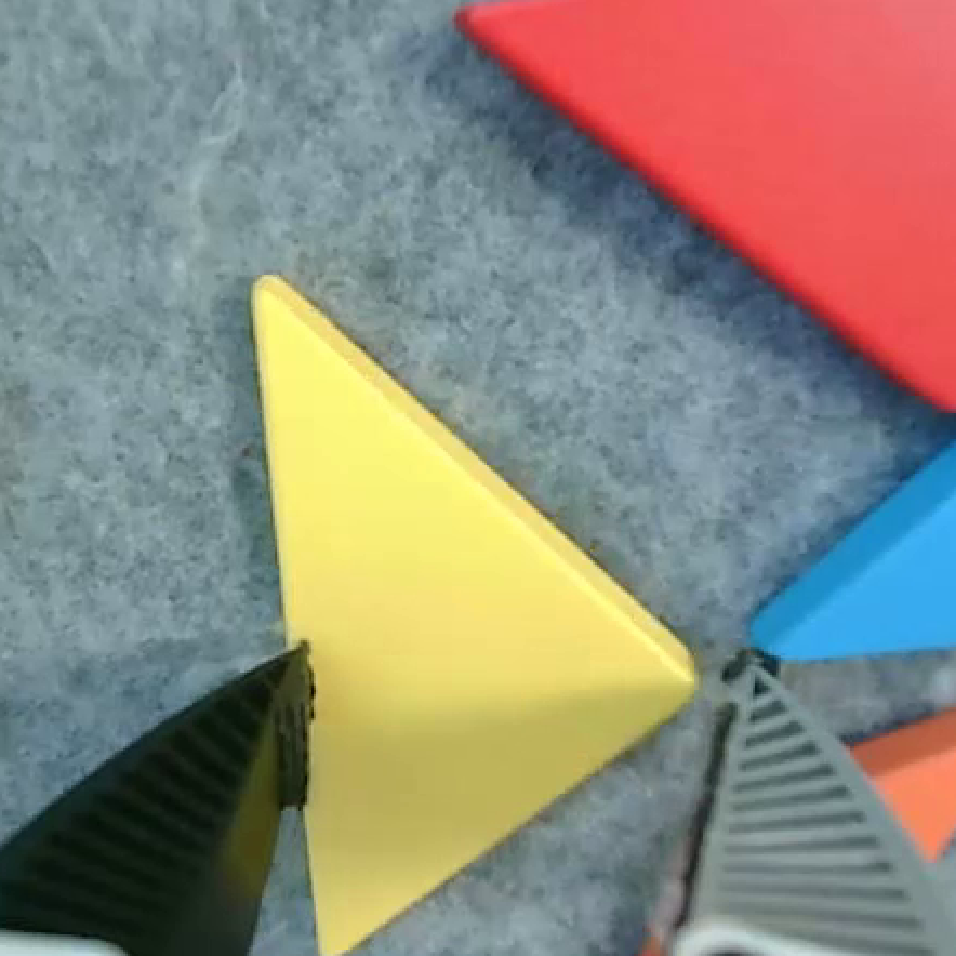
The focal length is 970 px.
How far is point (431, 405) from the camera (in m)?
0.115
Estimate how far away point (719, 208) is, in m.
0.098
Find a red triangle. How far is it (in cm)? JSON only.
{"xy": [840, 115], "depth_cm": 9.4}
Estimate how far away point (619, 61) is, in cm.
9.3
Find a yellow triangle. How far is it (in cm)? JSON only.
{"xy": [485, 667], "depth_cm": 11.7}
